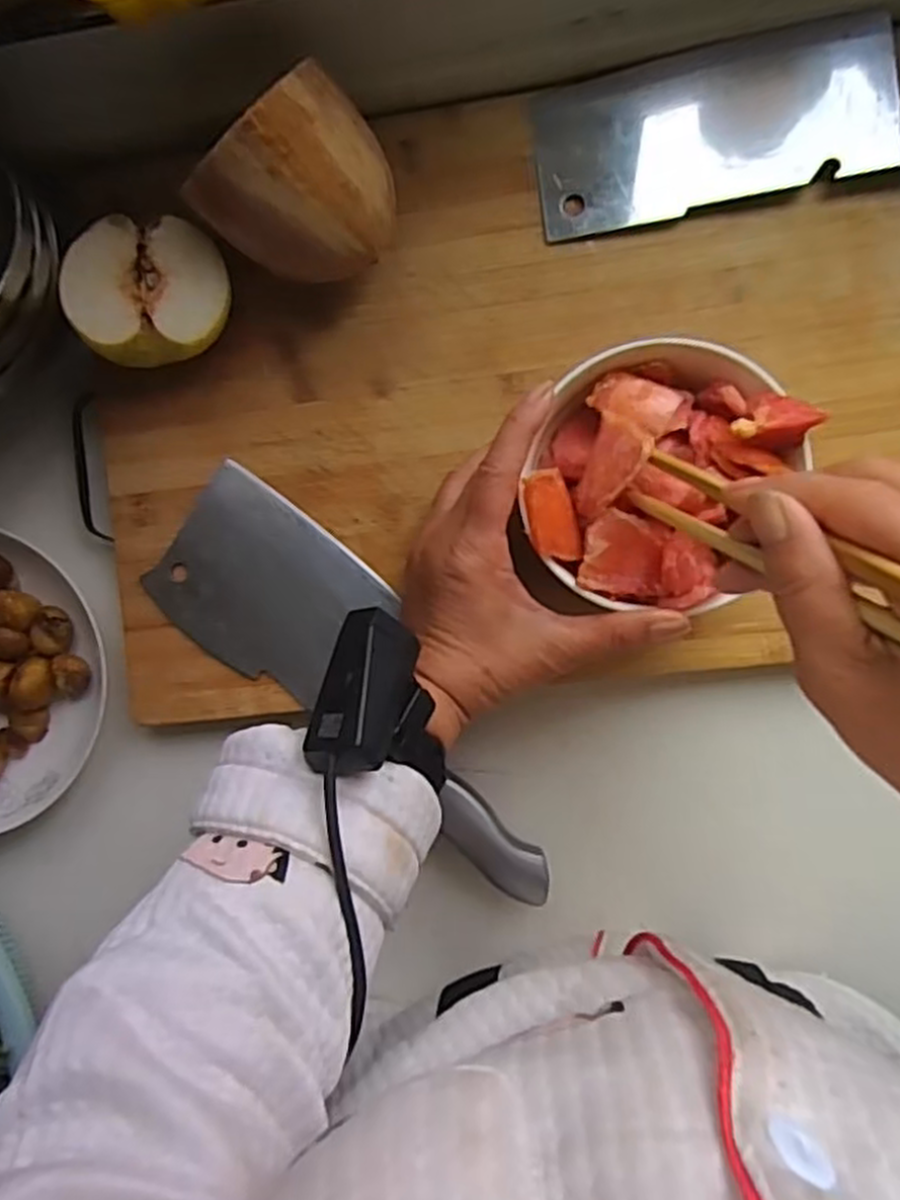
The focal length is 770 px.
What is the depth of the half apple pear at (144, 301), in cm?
41.4
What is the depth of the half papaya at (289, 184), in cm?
38.3
